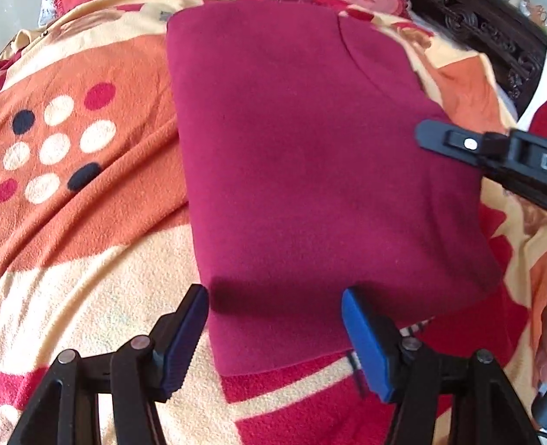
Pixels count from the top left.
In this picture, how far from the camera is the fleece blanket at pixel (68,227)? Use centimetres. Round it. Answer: about 15cm
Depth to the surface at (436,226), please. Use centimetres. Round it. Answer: about 13cm
